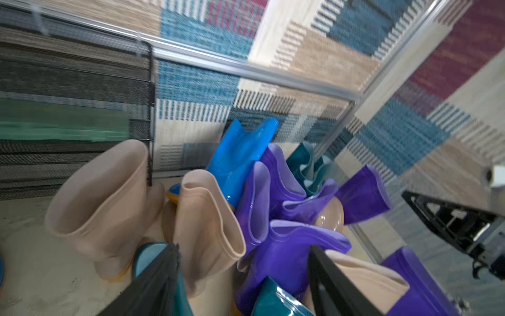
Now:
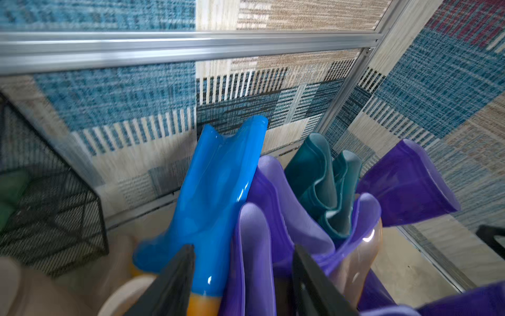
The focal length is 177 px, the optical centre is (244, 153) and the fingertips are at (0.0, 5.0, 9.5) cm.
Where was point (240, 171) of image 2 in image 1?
[256, 145]
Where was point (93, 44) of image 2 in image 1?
[195, 53]
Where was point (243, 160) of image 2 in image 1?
[259, 139]
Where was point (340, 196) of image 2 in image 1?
[315, 176]
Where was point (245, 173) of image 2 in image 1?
[260, 147]
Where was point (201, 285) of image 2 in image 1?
[226, 195]
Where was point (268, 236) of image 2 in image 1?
[269, 180]
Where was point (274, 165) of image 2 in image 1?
[278, 149]
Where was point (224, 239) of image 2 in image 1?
[241, 177]
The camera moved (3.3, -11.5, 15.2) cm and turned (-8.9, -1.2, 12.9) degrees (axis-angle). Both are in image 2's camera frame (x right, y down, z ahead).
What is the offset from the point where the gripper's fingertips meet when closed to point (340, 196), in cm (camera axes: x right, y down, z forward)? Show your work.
In image 1: (315, 176)
Lens distortion: small
With the camera's turn undone = (315, 176) rotated by (8.9, 1.2, -12.9) degrees = (320, 132)
Disparity in y = 132 − 196 = -64 px
Pixels from centre = 132 − 153 = -21 px
Depth = (focal length × move down − pixels from centre × move ahead) ÷ disparity = (177 × (-11.5) − (-21) × 15.2) ÷ (-64) = (-2035.5 − (-319.2)) ÷ (-64) = -1716.3 ÷ (-64) = 26.8 cm
Right of the camera ≈ 14.6 cm
Down from the camera ≈ 6.1 cm
Offset = (right, down, depth) − fingertips = (14.6, 6.1, 26.8) − (0.0, 5.0, 9.5) = (14.6, 1.1, 17.3) cm
Between the fingers? no
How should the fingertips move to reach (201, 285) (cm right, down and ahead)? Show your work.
In image 1: (226, 195)
Lens distortion: small
With the camera's turn undone = (226, 195) rotated by (8.9, 1.2, -12.9) degrees = (237, 169)
Disparity in y = 169 − 285 = -116 px
Pixels from centre = 169 − 153 = 16 px
Depth = (focal length × move down − pixels from centre × move ahead) ÷ disparity = (177 × (-11.5) − 16 × 15.2) ÷ (-116) = (-2035.5 − 243.2) ÷ (-116) = -2278.7 ÷ (-116) = 19.6 cm
Right of the camera ≈ -4.7 cm
Down from the camera ≈ 13.6 cm
Offset = (right, down, depth) − fingertips = (-4.7, 13.6, 19.6) − (0.0, 5.0, 9.5) = (-4.7, 8.6, 10.1) cm
Between the fingers? no
